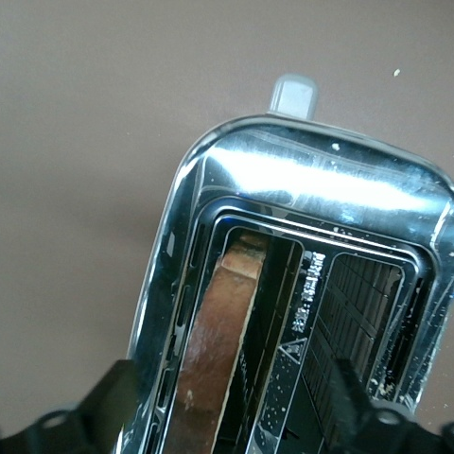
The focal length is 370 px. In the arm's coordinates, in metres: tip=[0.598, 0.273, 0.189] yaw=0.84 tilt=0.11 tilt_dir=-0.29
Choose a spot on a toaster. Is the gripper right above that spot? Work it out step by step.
Toaster: pixel (362, 224)
Where the gripper would land: (234, 369)
Gap right in the image ≈ 0.061 m
Gap up in the image ≈ 0.062 m
Image right, in the arm's axes = (cos(yaw), sin(yaw)) = (cos(0.84), sin(0.84)) = (0.667, 0.745)
Image up, in the arm's axes = (-sin(yaw), cos(yaw)) = (-0.745, 0.667)
Move = gap right × image right + gap up × image up = 0.061 × (0.667, 0.745) + 0.062 × (-0.745, 0.667) = (-0.006, 0.087) m
Target = tip + move = (0.598, 0.273) + (-0.006, 0.087) = (0.592, 0.360) m
Distance to move = √((-0.006)² + 0.087²) = 0.087 m
Lined up (within 0.02 m)? 0.087 ≥ 0.02, so no
